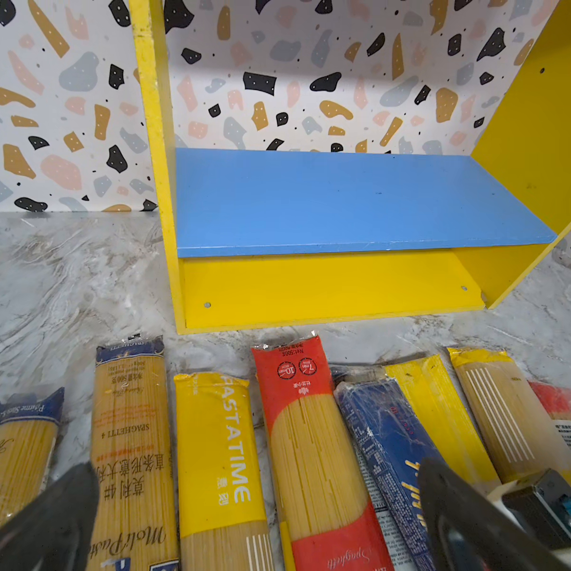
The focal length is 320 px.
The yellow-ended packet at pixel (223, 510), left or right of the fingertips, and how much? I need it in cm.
left: 3.1
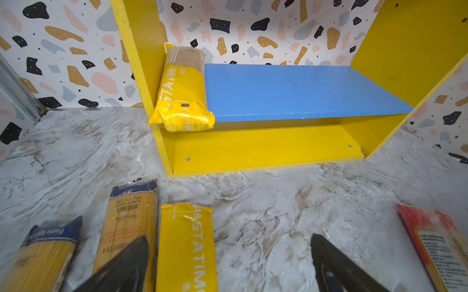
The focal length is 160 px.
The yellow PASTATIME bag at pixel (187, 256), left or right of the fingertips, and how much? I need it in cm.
left: 5.9
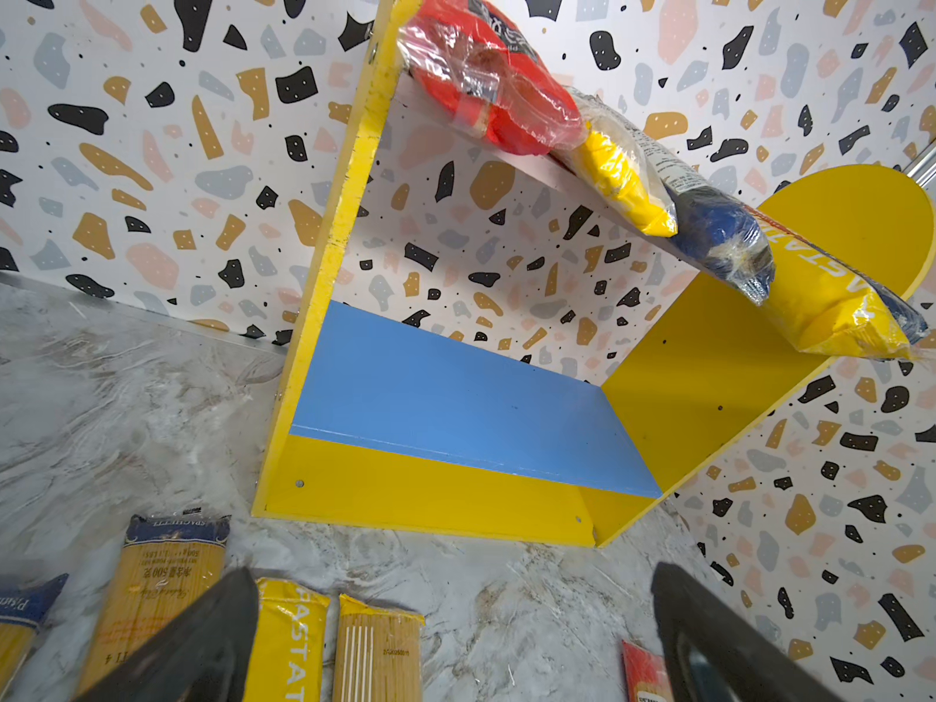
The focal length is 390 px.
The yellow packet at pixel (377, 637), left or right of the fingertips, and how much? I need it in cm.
left: 7.1
